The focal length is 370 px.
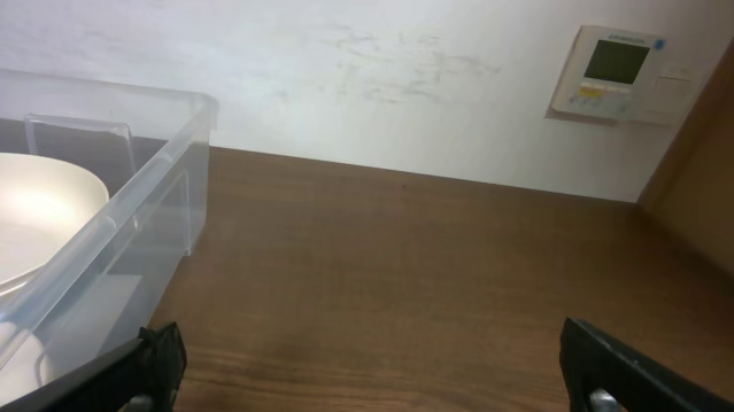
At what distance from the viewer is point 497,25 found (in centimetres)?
52.1

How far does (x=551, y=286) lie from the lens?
420 mm

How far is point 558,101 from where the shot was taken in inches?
22.44

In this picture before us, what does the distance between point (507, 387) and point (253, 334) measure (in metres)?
0.207

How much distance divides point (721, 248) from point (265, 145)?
2.276 feet

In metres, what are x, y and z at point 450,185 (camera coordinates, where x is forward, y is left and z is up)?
(0.612, -0.137, 0.034)

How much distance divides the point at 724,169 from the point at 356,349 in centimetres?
59.9

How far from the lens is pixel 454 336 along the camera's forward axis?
1.089 feet

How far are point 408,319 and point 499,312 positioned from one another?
0.315 ft

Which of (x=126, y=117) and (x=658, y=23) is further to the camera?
(x=658, y=23)

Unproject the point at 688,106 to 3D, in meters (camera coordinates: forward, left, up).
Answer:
(0.578, -0.500, 0.155)

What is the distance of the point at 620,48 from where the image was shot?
1.748 feet

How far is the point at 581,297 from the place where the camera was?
41.0 cm

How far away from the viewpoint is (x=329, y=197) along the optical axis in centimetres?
51.5

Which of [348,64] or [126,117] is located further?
[348,64]

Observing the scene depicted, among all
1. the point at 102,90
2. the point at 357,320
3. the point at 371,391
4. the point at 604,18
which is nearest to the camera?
the point at 371,391

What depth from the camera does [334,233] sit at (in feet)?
1.449

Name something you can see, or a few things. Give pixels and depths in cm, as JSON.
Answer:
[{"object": "thermostat panel", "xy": [612, 70], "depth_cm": 54.7}]
